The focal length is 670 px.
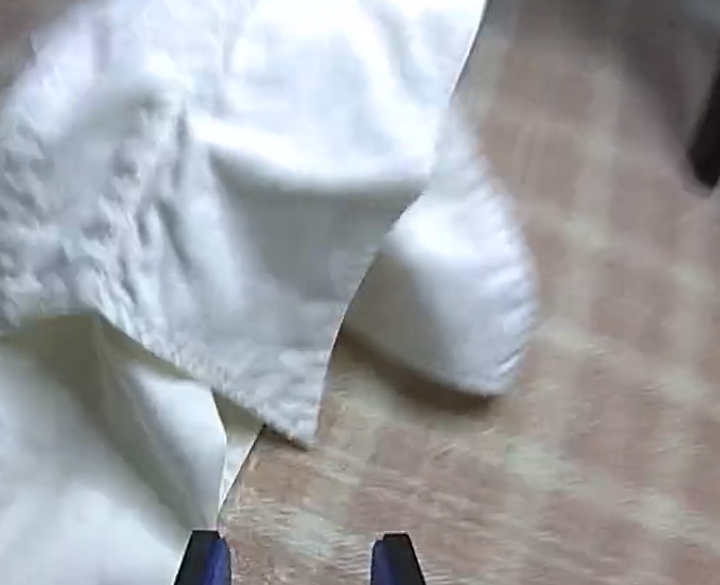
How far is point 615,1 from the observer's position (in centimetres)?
26.7

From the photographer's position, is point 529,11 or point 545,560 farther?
point 529,11

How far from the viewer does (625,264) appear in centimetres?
19.7

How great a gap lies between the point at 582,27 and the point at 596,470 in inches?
7.31

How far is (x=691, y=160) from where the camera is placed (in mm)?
218

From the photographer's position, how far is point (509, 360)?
0.174 m

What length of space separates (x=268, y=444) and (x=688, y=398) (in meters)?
0.120

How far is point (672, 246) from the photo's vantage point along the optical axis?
20.1 cm

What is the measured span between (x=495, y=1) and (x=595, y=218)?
0.115m

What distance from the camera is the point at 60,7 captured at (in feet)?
0.864

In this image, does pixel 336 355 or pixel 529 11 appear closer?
pixel 336 355

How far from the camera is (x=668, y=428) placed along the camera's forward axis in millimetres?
170

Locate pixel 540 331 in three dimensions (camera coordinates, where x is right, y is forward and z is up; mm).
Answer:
(51, 184, -10)

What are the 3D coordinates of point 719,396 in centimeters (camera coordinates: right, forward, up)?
(10.8, 17.6, -2.7)

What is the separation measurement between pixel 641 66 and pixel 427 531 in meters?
0.203

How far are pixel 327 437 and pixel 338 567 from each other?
0.034m

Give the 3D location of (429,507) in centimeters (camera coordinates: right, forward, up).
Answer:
(1.8, 15.9, -5.3)

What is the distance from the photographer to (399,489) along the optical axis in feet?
0.528

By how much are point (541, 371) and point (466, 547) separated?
0.053 meters

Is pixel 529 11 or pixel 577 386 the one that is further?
pixel 529 11

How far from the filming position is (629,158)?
219 mm
